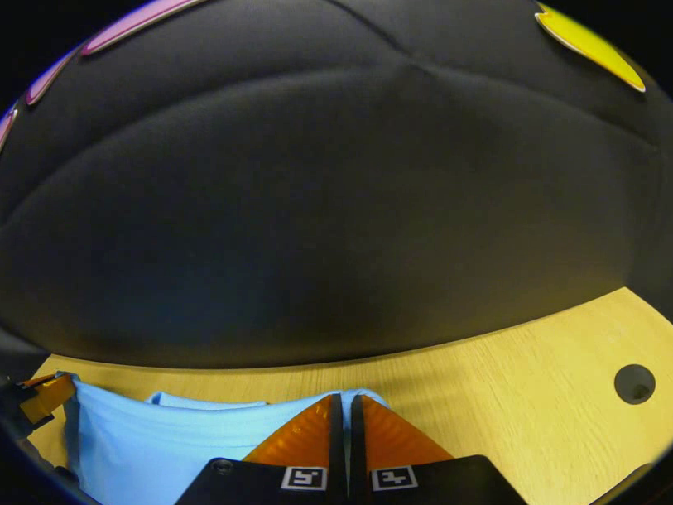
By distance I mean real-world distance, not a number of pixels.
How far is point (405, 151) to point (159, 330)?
About 22.6 centimeters.
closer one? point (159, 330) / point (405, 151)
Point (405, 151).
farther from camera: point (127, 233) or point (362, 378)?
Point (362, 378).
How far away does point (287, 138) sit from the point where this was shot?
About 10.1 centimeters.
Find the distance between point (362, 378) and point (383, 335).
About 4.4 centimeters.
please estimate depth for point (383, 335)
About 18.6 centimeters.
